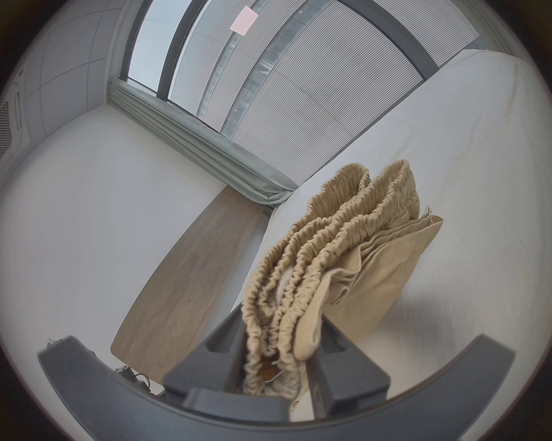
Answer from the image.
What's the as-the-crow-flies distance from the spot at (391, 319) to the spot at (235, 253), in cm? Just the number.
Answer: 93.2
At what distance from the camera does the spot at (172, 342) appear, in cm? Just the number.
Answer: 53.6
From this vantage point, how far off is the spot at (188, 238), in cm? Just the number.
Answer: 87.2
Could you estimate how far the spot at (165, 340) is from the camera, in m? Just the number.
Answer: 0.520
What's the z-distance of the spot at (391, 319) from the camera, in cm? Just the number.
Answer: 17.9
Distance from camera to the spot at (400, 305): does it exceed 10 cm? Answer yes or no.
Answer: Yes.
